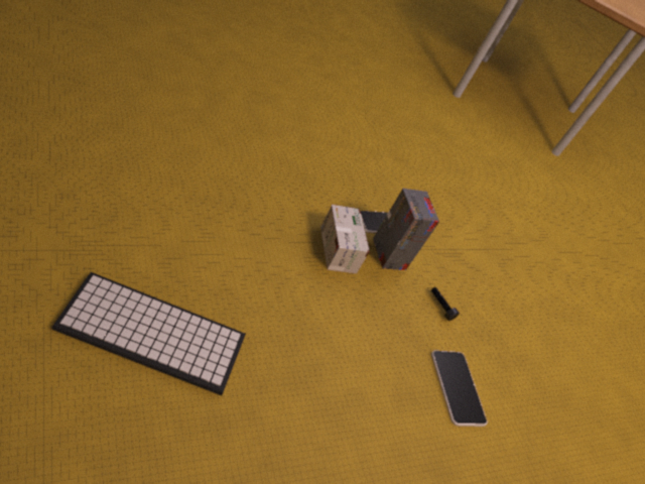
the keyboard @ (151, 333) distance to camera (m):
1.01
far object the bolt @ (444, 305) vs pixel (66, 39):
pixel (66, 39)
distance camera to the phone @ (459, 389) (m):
1.17
